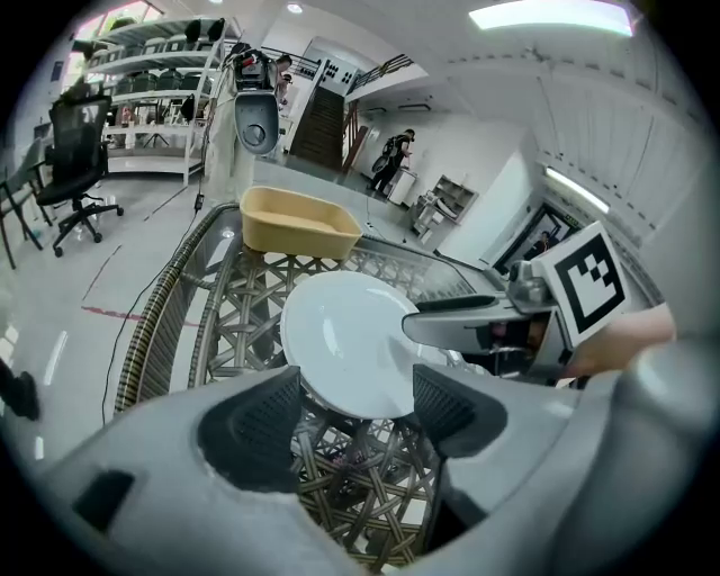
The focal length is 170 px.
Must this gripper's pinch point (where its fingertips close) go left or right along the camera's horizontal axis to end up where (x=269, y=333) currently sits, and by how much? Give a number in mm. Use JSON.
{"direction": "left", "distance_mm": 87}

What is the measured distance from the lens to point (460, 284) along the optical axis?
0.441 m

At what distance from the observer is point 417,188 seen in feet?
10.849

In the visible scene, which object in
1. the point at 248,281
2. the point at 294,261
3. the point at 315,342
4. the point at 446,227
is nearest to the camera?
the point at 315,342

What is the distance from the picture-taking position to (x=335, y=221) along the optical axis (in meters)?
0.289

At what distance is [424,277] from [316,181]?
8.513ft

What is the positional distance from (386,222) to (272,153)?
2572mm

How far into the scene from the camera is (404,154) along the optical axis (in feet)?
9.922

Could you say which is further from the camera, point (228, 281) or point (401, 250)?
point (401, 250)

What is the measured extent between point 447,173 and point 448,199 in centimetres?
61.6

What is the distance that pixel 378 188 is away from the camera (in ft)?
11.741

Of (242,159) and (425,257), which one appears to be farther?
(242,159)

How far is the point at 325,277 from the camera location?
181 mm

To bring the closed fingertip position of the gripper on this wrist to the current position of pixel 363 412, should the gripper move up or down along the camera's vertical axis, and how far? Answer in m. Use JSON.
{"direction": "down", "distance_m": 0.039}

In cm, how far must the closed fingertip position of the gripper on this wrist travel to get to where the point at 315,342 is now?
5.2

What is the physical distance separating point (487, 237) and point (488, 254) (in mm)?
728

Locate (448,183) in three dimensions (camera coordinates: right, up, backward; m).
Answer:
(1.666, 1.839, -2.676)

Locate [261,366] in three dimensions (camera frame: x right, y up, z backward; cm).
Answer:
(-7.7, -6.7, -11.7)

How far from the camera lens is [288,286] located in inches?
7.35

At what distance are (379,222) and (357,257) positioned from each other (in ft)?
8.901

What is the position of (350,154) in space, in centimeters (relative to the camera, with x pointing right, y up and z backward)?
(-19.8, 319.4, -363.6)

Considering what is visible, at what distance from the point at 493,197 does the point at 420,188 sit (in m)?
1.491

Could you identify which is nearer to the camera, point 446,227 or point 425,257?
point 425,257

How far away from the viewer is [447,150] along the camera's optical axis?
2.688m

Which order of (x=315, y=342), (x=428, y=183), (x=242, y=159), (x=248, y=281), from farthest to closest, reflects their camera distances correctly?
(x=428, y=183), (x=242, y=159), (x=248, y=281), (x=315, y=342)

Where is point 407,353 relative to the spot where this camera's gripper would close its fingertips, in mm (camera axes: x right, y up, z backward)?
(44, -22, -58)

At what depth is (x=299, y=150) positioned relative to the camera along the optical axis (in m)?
3.259
